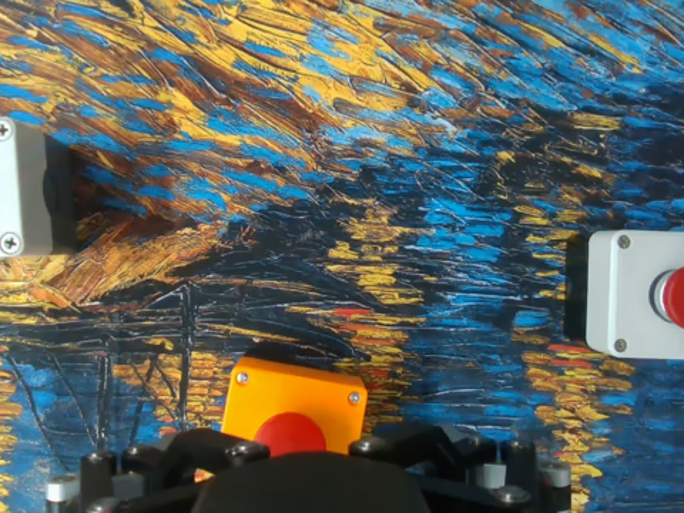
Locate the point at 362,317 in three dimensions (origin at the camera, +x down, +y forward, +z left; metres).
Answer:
(0.040, 0.427, -0.014)

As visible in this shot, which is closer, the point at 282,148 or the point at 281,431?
the point at 281,431

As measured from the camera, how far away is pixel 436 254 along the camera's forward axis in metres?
0.430

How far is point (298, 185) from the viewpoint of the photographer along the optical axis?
42.4 centimetres

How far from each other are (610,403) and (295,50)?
31.4 cm

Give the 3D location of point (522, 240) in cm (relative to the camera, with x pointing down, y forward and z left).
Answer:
(-1.1, 43.3, -12.0)

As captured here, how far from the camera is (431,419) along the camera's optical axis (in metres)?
0.430

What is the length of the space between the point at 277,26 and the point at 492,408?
0.290m

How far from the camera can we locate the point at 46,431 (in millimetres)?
416

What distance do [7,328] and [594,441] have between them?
0.393 metres

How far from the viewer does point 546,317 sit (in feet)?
1.422

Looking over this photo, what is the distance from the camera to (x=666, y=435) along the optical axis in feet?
1.438

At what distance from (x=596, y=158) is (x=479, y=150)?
3.05 inches

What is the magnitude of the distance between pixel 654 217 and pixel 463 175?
130 millimetres

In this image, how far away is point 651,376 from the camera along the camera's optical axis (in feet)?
1.436

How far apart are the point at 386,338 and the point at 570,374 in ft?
0.408

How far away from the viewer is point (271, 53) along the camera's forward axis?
1.387 ft

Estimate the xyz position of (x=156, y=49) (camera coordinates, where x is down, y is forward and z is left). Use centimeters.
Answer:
(-13.6, 41.9, 12.2)

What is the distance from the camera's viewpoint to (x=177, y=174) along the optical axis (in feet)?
1.380

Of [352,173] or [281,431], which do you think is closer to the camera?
[281,431]

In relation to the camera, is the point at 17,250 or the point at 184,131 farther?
the point at 184,131
